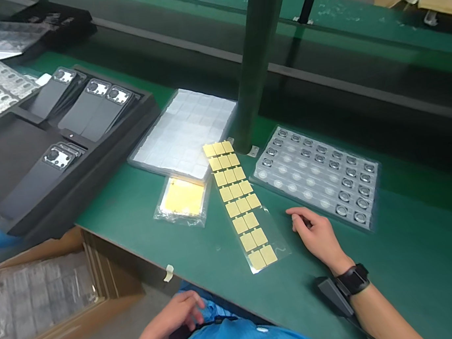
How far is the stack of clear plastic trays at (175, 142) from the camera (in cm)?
59.4
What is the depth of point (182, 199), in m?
0.48
